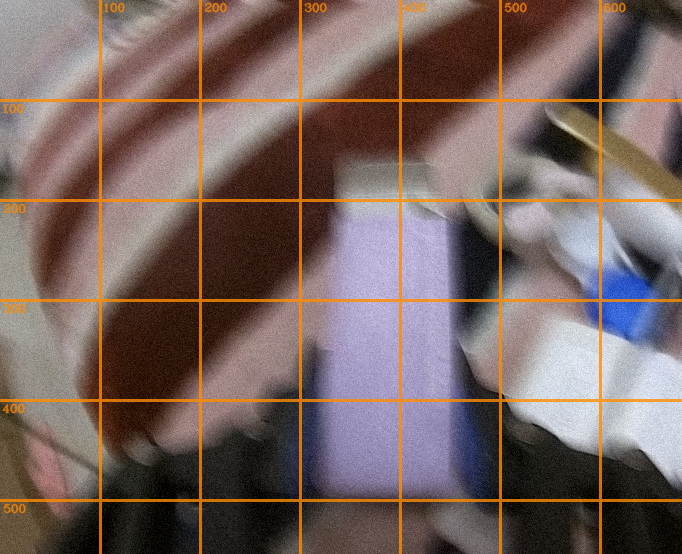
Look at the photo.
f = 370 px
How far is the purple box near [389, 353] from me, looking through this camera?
9.7 cm
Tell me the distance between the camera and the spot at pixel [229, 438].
7.5 cm
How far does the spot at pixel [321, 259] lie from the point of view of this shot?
14.4 cm
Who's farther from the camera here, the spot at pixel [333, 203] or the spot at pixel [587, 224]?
the spot at pixel [333, 203]
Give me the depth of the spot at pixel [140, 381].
14.1 cm
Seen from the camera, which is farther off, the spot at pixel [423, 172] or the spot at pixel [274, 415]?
the spot at pixel [423, 172]
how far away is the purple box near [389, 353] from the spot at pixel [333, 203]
7.8 cm
